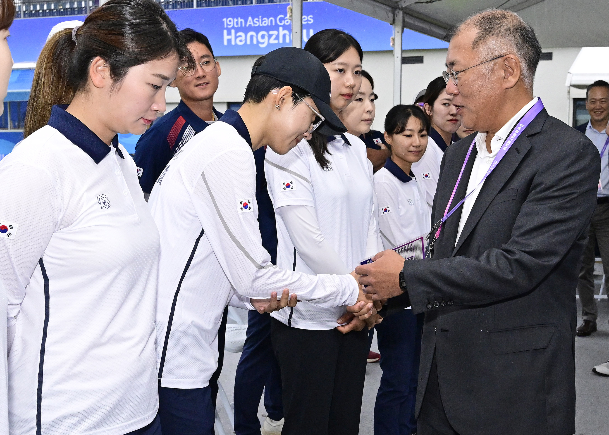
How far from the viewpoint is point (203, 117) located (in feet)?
9.44

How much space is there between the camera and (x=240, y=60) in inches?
471

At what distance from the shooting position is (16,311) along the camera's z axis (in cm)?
120

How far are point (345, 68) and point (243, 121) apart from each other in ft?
2.60

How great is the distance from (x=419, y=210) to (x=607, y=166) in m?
3.14

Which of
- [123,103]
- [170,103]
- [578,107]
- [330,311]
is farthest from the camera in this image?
[578,107]

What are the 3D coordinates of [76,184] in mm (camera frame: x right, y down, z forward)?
(-437, -64, 1235)

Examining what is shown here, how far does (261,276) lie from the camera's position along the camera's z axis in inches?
65.6

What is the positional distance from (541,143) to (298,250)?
0.83 m

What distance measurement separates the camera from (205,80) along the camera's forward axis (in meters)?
2.82

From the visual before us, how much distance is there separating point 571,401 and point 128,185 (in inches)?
46.0

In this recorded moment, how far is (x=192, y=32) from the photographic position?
2885 mm

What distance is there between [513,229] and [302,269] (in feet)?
2.60

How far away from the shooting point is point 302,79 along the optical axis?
1.78 metres

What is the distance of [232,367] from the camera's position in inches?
176

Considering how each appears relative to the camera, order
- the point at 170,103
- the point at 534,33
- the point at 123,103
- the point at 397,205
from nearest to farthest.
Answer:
the point at 123,103 → the point at 534,33 → the point at 397,205 → the point at 170,103

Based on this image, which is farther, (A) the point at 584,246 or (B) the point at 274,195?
(B) the point at 274,195

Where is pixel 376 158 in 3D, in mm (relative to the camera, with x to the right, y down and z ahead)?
(364, -299, 3356)

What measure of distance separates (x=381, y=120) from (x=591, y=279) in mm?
9250

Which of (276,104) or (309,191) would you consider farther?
(309,191)

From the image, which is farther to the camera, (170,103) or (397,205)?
(170,103)

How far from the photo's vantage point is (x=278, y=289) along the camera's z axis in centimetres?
174

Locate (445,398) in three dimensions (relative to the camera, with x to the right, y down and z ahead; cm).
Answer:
(36, 46, 168)
